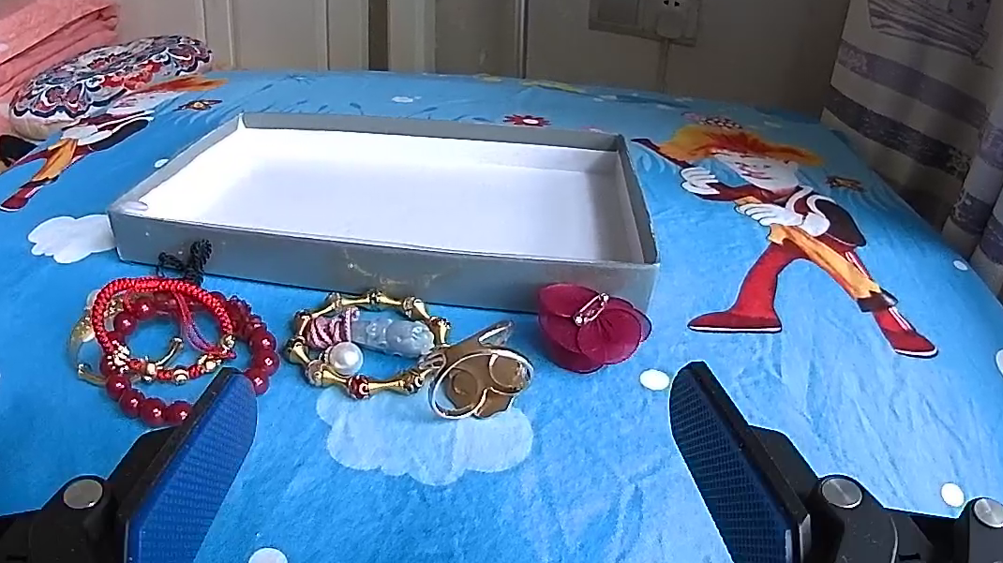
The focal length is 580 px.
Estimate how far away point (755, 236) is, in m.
0.342
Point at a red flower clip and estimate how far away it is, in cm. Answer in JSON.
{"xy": [592, 325], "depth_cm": 23.2}
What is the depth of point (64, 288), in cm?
27.4
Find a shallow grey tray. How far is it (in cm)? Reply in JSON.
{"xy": [366, 259], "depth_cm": 26.7}
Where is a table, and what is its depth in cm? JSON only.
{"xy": [930, 447], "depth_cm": 17.9}
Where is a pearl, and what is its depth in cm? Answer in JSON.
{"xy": [343, 357], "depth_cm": 22.9}
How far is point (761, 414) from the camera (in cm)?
21.0
